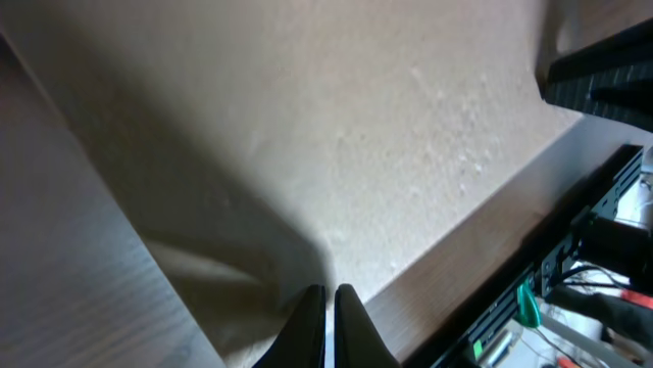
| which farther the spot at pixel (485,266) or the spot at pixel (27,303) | the spot at pixel (485,266) |
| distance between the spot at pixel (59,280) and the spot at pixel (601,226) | 54.5 cm |
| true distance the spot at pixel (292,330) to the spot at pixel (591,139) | 53.8 cm |
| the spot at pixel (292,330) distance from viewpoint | 6.8 cm |
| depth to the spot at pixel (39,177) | 15.1 cm |
